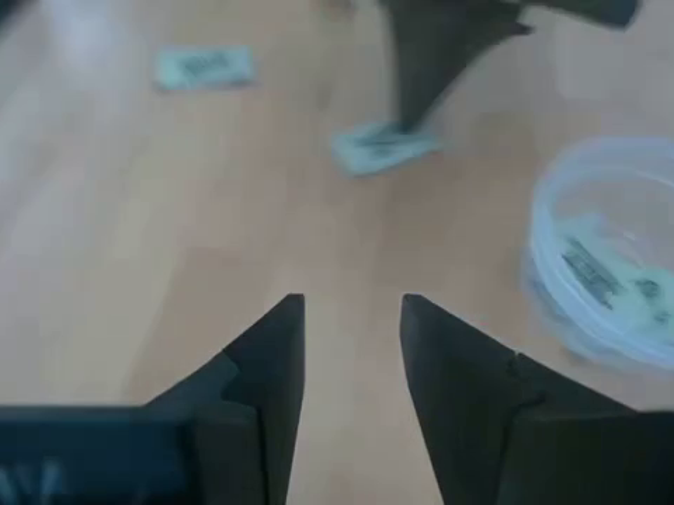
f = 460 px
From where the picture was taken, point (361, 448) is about 7 inches away.
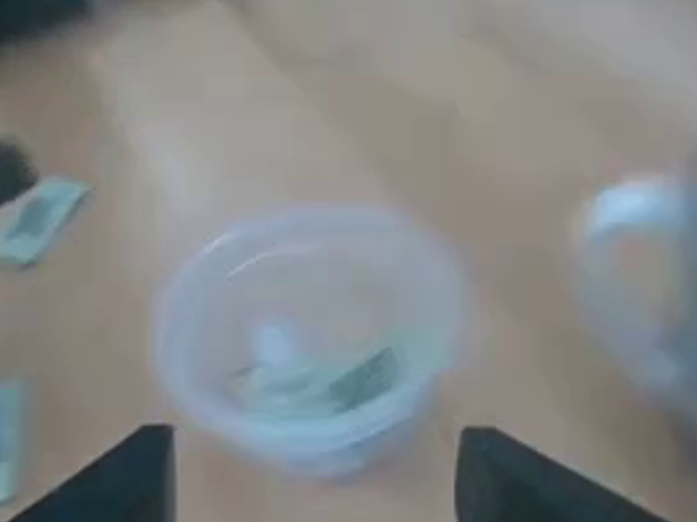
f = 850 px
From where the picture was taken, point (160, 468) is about 3 inches away.
